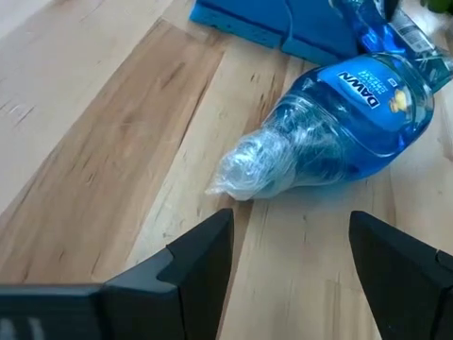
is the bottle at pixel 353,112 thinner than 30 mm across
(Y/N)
N
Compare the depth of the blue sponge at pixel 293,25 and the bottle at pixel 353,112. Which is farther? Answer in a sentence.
Out of the blue sponge at pixel 293,25 and the bottle at pixel 353,112, the one further from the camera is the blue sponge.
